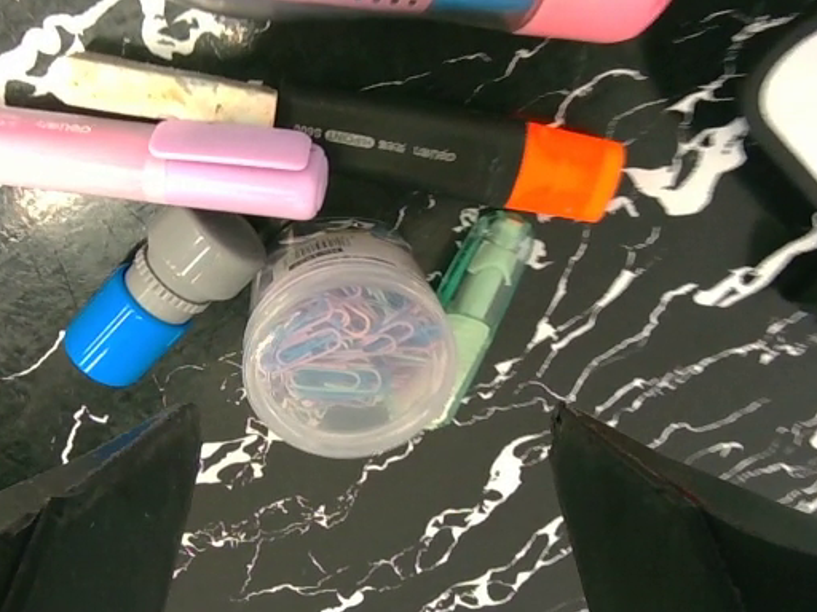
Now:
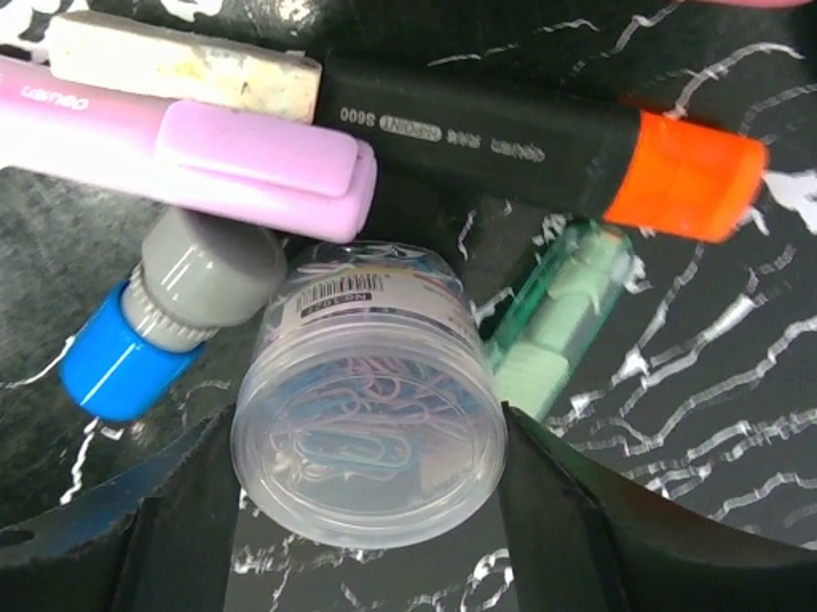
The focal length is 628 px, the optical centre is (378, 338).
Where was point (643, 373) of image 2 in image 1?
[552, 338]
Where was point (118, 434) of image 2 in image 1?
[105, 418]
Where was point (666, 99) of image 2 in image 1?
[547, 113]
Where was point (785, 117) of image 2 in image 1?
[638, 124]
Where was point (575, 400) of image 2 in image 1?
[499, 365]
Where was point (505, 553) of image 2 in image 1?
[451, 511]
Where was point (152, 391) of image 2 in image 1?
[148, 361]
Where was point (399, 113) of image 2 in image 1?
[340, 128]
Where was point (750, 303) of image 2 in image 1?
[631, 275]
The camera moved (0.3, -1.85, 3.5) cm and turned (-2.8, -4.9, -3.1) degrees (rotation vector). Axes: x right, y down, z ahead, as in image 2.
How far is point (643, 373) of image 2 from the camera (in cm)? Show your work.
Same point in image 1: (552, 338)
Lens distortion: small
With the camera's turn undone = (552, 338) rotated by (2.8, 4.9, 3.1) degrees = (612, 318)
Parallax in y = 318 - 373 = -55 px
Pixels from centre = 318 - 338 = -20 px
Depth = (focal length * move down - pixels from centre * move ahead) / parallax = (628 * (-1.85) - (-20) * 3.5) / (-55) = (-1161.8 - (-70)) / (-55) = -1091.8 / (-55) = 19.9 cm
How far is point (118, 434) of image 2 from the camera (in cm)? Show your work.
Same point in image 1: (105, 418)
Lens distortion: small
With the camera's turn undone = (105, 418) rotated by (2.8, 4.9, 3.1) degrees = (165, 372)
Parallax in y = 372 - 434 = -62 px
Pixels from centre = 372 - 338 = 34 px
Depth = (focal length * move down - pixels from centre * move ahead) / parallax = (628 * (-1.85) - 34 * 3.5) / (-62) = (-1161.8 - 119) / (-62) = -1280.8 / (-62) = 20.7 cm
